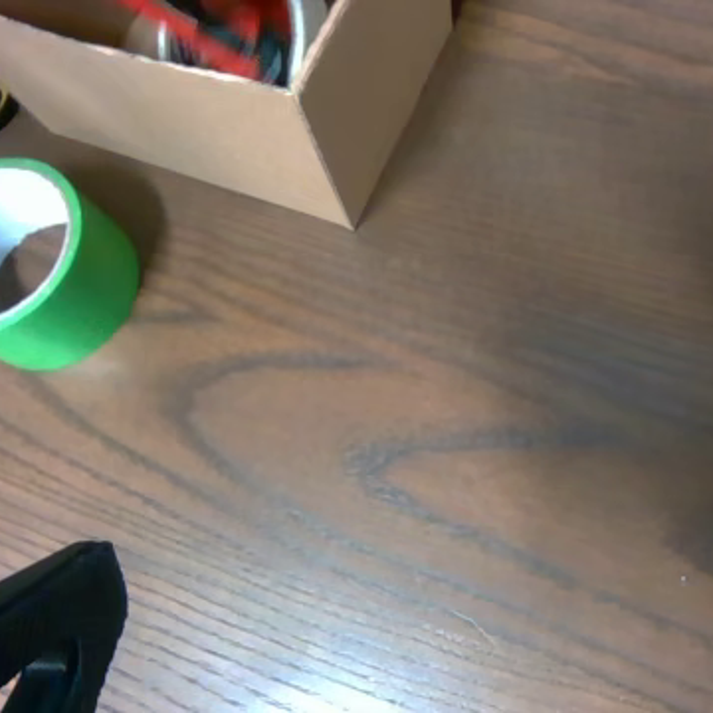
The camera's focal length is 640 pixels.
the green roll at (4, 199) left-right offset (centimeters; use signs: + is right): -20.5
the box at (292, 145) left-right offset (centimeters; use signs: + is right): -5.4
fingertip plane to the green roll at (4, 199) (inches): 9.4
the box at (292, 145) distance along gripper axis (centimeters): 19.6
